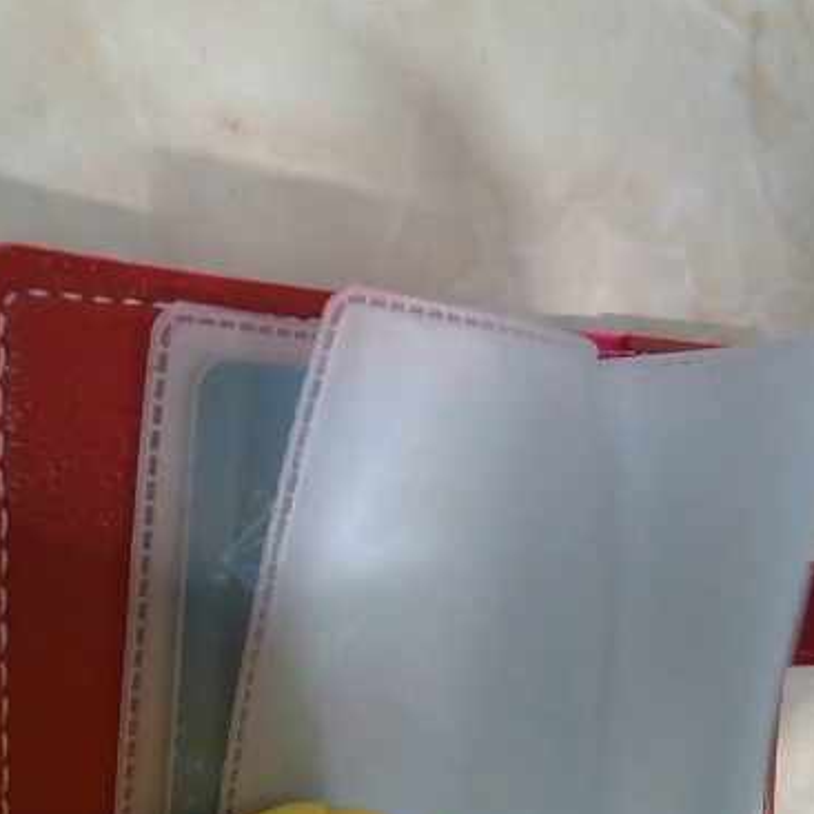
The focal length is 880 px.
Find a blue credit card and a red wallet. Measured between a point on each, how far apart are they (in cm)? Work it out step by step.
Blue credit card: at (245, 413), depth ≈ 7.9 cm
Red wallet: at (47, 327), depth ≈ 6.6 cm
Offset across the image ≈ 1.5 cm
Depth offset = 7.9 - 6.6 = 1.3 cm
Straight-line distance = √(offset across the image² + depth offset²) = √(1.5² + 1.3²) = 2.0 cm
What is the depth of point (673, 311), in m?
0.146
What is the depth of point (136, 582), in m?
0.075
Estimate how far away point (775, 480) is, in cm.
11.4
